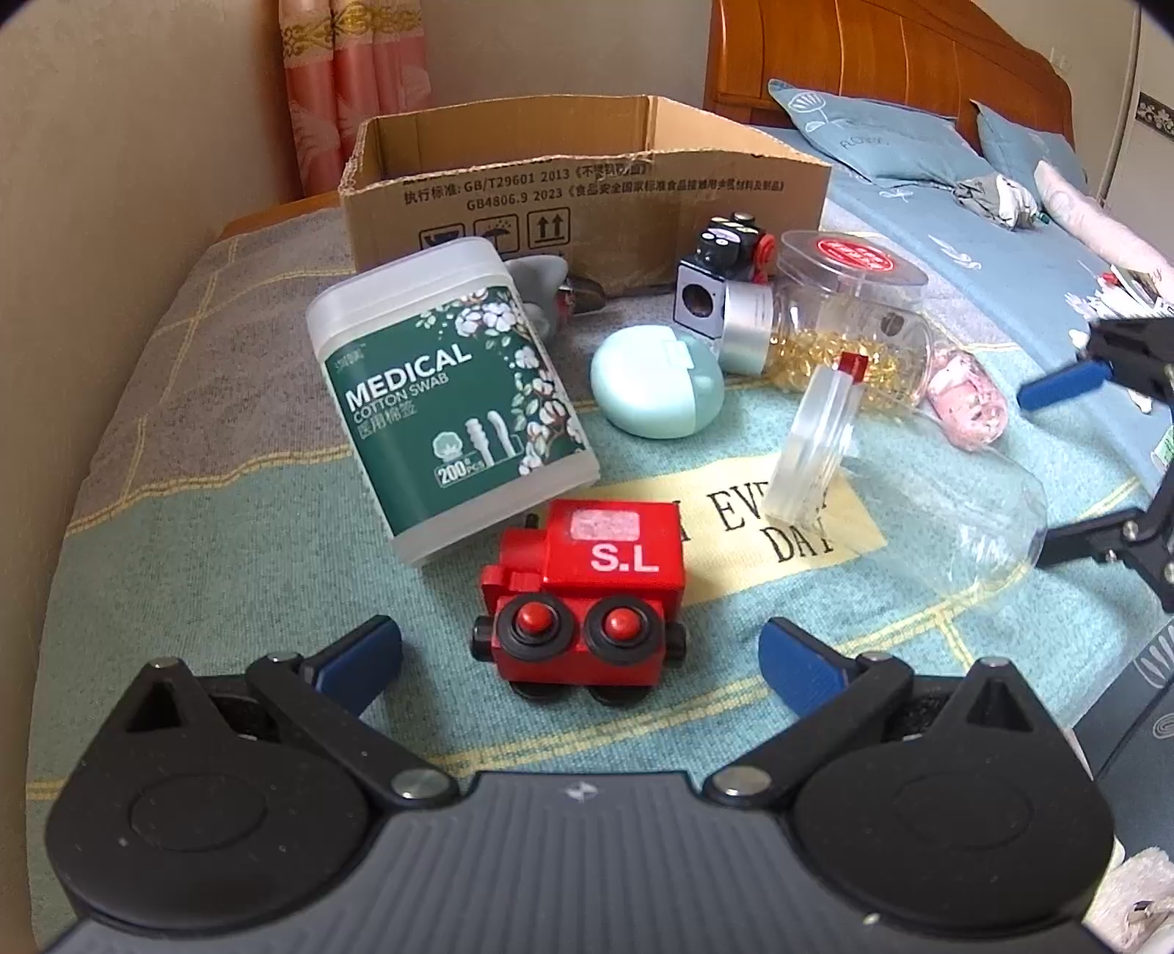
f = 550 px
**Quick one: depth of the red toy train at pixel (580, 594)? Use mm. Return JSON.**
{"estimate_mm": 132}

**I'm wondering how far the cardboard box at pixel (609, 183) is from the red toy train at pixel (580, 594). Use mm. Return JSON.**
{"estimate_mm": 184}

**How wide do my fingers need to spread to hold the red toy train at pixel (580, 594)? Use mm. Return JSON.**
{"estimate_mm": 49}

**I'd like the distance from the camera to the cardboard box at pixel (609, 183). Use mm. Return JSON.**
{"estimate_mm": 217}

